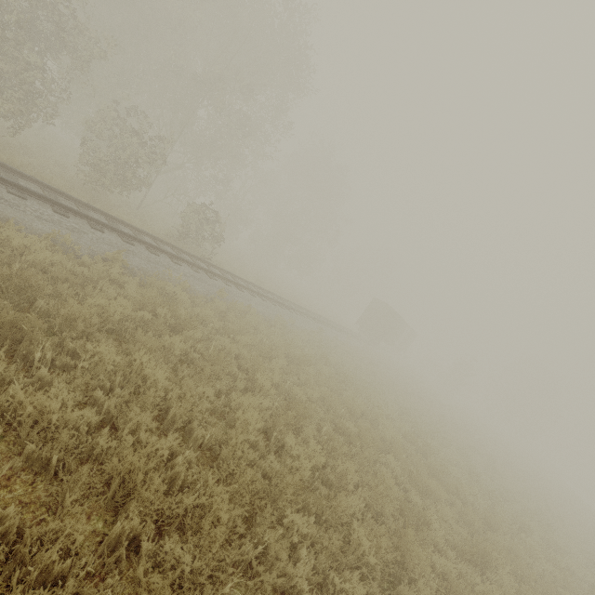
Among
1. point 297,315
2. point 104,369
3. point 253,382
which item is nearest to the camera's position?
point 104,369

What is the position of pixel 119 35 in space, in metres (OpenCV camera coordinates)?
(-11.06, -16.26, 18.48)

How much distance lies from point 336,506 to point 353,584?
1.21m

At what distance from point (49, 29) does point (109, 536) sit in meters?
18.8

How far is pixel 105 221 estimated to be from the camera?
1072 centimetres

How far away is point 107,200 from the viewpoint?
580 inches

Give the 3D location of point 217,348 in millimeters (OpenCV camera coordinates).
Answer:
(-2089, 1316, 7727)

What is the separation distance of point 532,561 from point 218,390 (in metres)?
10.5

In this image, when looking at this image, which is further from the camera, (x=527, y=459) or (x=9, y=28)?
(x=527, y=459)

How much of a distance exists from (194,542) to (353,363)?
1547 cm

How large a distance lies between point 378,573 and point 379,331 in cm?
3033

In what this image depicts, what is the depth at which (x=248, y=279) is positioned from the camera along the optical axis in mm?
21359

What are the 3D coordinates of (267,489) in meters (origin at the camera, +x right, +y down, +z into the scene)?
(-0.49, 3.13, 4.86)

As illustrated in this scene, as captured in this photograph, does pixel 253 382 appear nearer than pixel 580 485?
Yes

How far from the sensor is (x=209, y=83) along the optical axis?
17375 millimetres

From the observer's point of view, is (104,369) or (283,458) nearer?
(104,369)

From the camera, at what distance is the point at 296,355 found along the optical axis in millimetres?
11680

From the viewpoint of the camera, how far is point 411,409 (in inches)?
710

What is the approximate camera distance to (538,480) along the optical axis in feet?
80.8

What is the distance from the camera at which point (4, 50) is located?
416 inches

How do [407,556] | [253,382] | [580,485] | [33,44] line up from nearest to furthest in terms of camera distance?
1. [407,556]
2. [253,382]
3. [33,44]
4. [580,485]
